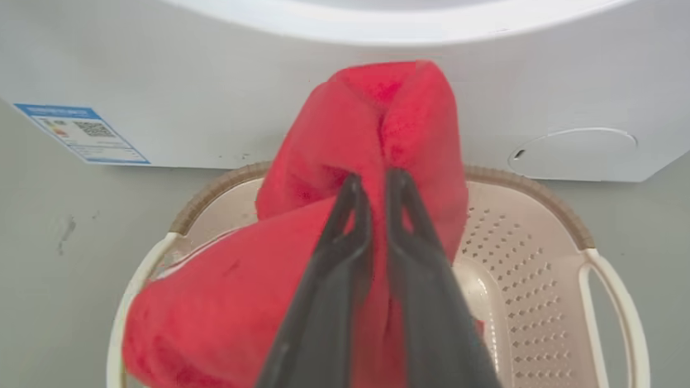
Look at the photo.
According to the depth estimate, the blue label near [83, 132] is 404 mm from the camera.
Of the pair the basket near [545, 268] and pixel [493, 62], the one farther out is the basket near [545, 268].
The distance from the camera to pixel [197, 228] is 319 mm.
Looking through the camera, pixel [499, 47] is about 248 mm away.
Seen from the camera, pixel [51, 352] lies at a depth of 430 mm.
